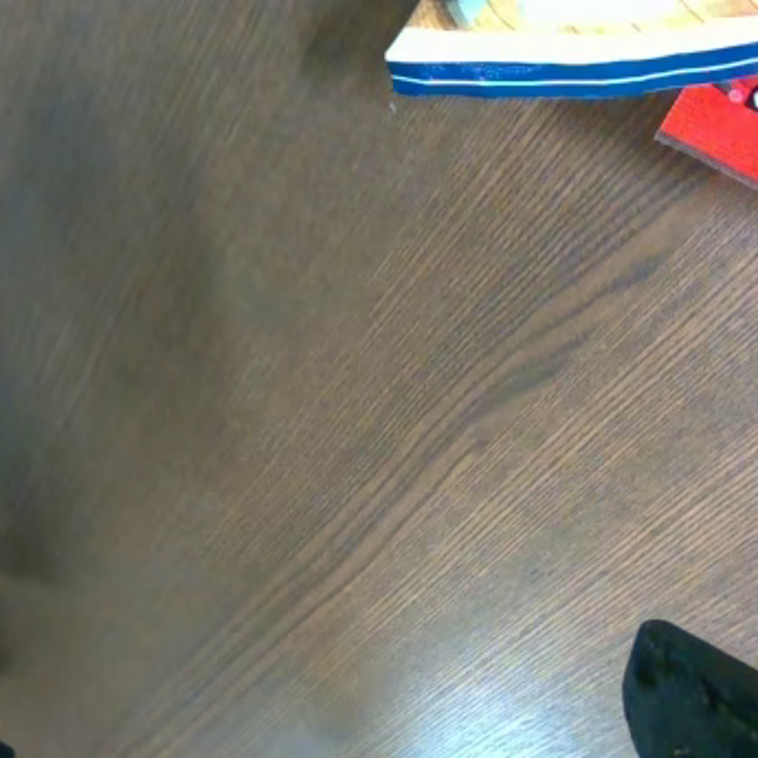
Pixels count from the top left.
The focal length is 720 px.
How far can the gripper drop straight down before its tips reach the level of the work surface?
222mm.
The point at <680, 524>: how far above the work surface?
0mm.
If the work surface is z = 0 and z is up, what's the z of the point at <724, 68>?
43mm.
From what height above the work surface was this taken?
292mm.
